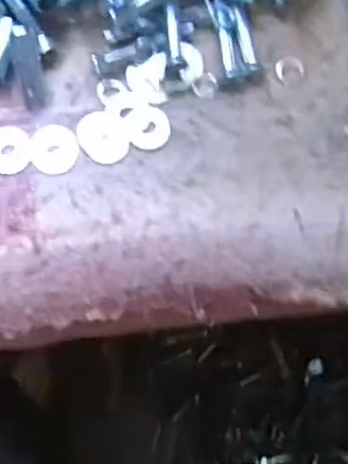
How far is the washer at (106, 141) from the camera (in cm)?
31.8
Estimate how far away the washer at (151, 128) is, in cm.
32.1
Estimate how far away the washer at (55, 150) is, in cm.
31.8
